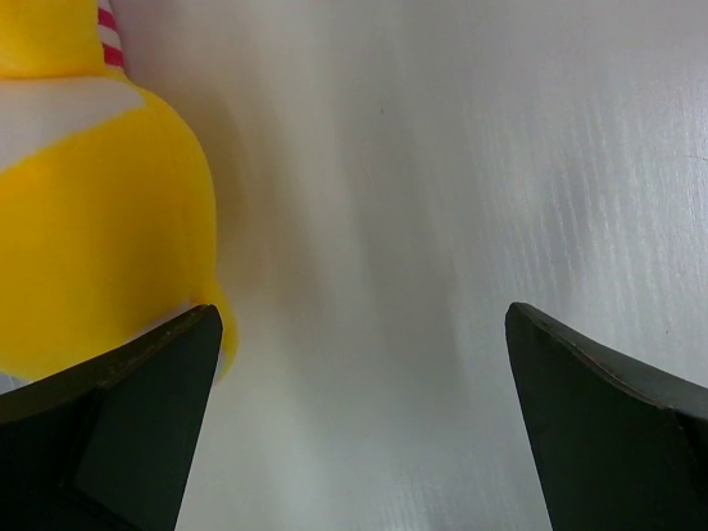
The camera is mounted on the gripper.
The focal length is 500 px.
Q: Which lies at the greater depth: the point at x=8, y=323 or the point at x=418, y=495?
A) the point at x=418, y=495
B) the point at x=8, y=323
A: A)
Q: Which lies at the greater depth: the yellow plush doll at x=55, y=253 or the point at x=517, y=420?
A) the yellow plush doll at x=55, y=253
B) the point at x=517, y=420
A: B)
Q: Which lies at the greater depth: the point at x=659, y=420 or the point at x=160, y=361?
A) the point at x=160, y=361
B) the point at x=659, y=420
A: A)
